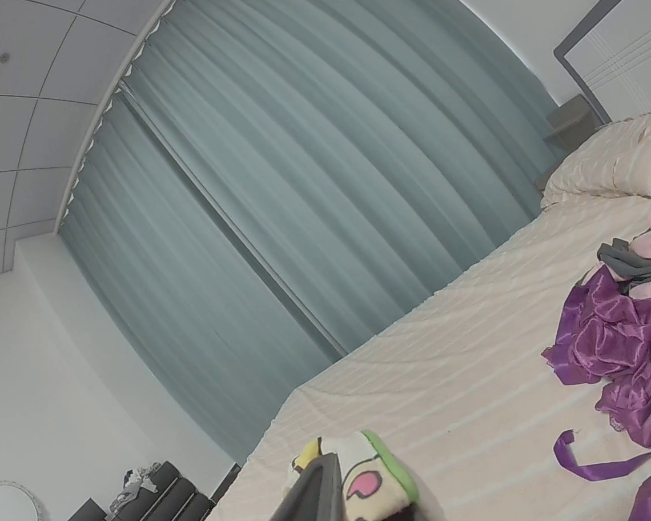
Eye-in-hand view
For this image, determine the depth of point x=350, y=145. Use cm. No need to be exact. Looks like 145 cm.
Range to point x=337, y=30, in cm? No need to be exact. Roughly 135 cm from the viewpoint.
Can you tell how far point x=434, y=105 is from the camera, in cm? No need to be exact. Approximately 129 cm.
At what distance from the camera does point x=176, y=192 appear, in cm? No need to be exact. 181 cm from the camera.
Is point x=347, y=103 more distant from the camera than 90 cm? Yes.
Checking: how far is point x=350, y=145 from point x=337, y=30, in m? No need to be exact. The distance is about 0.64 m.
